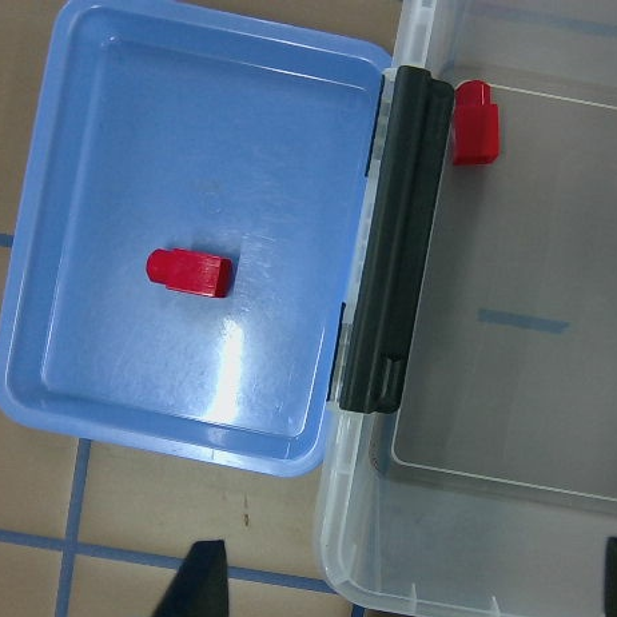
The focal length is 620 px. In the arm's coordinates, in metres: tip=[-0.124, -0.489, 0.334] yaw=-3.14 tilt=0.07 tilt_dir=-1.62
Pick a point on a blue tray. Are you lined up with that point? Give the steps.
Blue tray: at (203, 130)
Where the gripper would land: (394, 419)
Gap right in the picture: about -0.144 m
Gap up in the picture: about 0.199 m
Picture right, in the arm's axes = (cos(yaw), sin(yaw)) = (cos(-3.14), sin(-3.14)) = (-1.000, -0.002)
Picture up, in the arm's axes = (-sin(yaw), cos(yaw)) = (0.002, -1.000)
Move = gap right * picture right + gap up * picture up = -0.144 * (-1.000, -0.002) + 0.199 * (0.002, -1.000) = (0.144, -0.199) m
Goal = tip + move = (-0.124, -0.489) + (0.144, -0.199) = (0.020, -0.688) m
Distance to move = sqrt(0.144^2 + (-0.199)^2) = 0.246 m
Lined up (within 0.02 m)? 0.246 >= 0.02, so no
